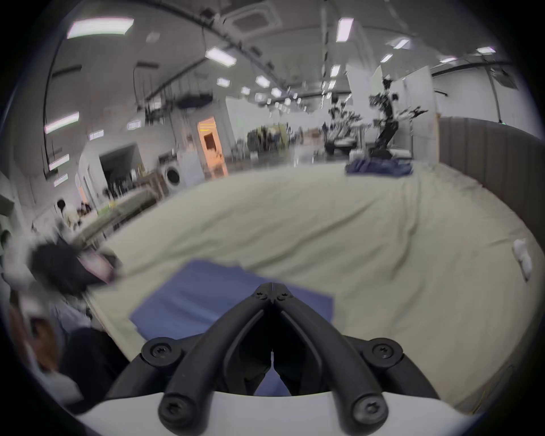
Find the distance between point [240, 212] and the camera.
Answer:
477 mm
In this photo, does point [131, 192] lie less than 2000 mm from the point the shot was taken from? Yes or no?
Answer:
yes
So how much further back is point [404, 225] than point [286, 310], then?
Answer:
199 mm
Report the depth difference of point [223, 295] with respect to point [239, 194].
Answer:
-432 mm
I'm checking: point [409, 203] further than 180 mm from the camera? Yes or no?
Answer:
yes
